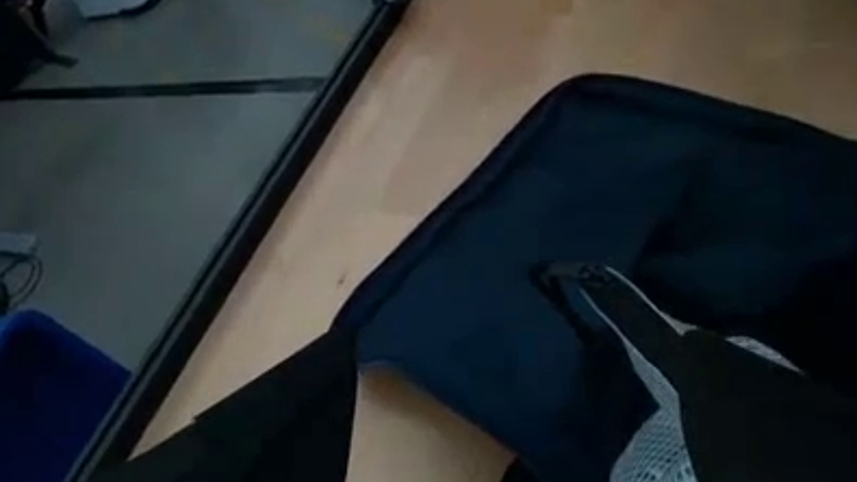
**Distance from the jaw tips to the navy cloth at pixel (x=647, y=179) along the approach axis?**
roughly 11.2 inches

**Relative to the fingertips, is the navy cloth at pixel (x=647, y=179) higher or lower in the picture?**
higher

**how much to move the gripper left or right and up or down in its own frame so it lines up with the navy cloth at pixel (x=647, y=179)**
right: 4.1 inches / down: 1.8 inches

